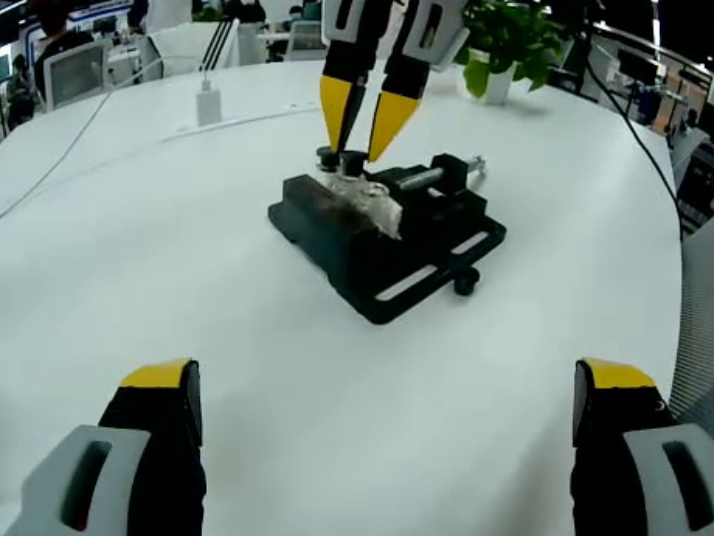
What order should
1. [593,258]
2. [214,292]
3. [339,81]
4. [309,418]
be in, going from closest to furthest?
[309,418] → [339,81] → [214,292] → [593,258]

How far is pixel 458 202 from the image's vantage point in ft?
0.81

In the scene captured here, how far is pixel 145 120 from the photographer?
0.44 metres

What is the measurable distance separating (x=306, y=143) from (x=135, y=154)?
0.758 ft

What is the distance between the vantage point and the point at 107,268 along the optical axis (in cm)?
19.3

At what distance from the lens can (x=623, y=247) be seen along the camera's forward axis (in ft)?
0.84

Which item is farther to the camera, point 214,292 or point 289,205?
point 289,205

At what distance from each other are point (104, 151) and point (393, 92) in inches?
16.93

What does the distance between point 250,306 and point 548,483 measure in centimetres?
18.6

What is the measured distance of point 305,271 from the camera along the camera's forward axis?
21.3 centimetres

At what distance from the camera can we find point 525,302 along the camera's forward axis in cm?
20.1

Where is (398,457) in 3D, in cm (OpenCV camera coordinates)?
(1.6, 8.5, 12.8)

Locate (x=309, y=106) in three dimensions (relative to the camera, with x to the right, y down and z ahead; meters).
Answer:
(-0.084, -0.269, 0.502)

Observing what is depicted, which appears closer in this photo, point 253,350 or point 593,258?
point 253,350

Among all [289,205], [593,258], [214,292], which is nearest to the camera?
[214,292]

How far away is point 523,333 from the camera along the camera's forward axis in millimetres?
182

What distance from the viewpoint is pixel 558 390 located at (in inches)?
5.91

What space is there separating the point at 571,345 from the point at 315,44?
3300mm

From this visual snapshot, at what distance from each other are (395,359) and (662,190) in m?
0.64

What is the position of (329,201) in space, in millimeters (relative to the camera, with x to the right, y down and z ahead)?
(-17, -40, 196)

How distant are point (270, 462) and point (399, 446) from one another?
2.24 inches

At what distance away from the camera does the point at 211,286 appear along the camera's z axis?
0.20 metres
